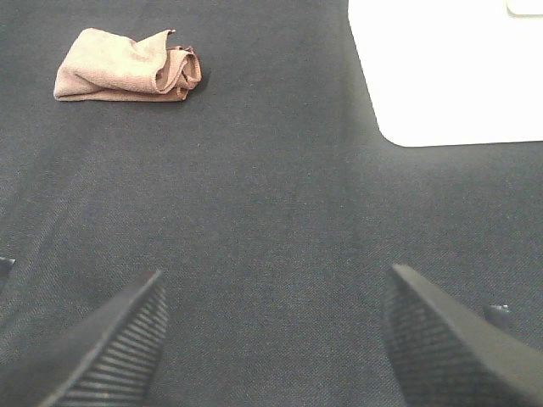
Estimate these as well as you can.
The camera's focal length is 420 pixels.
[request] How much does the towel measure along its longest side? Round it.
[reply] 17 cm.
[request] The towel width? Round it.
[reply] 8 cm.
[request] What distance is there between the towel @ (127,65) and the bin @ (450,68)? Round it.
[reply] 38 cm.
